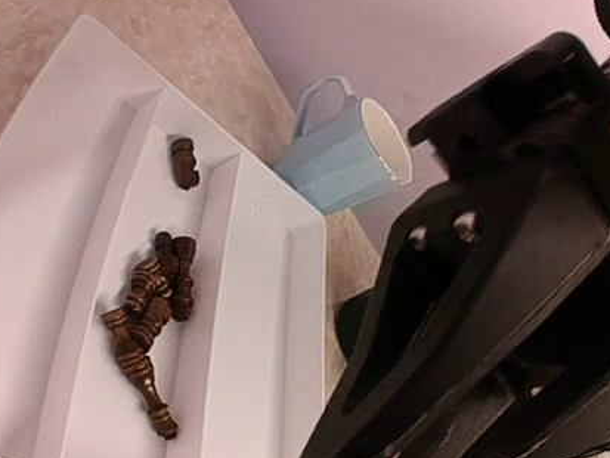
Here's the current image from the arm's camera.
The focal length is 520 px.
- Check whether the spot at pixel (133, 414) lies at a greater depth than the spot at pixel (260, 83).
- no
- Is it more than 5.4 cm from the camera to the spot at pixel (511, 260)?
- yes
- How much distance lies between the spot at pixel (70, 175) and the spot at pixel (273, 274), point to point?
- A straight line from the spot at pixel (70, 175) to the spot at pixel (273, 274) would be 19.0 cm long.
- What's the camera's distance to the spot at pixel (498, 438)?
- From the look of it, the spot at pixel (498, 438) is 9.4 cm from the camera.
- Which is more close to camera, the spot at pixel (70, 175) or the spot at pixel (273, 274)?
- Looking at the spot at pixel (70, 175) and the spot at pixel (273, 274), the camera sits closer to the spot at pixel (70, 175).
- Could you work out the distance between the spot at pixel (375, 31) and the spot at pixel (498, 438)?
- A straight line from the spot at pixel (375, 31) to the spot at pixel (498, 438) would be 55.4 cm long.
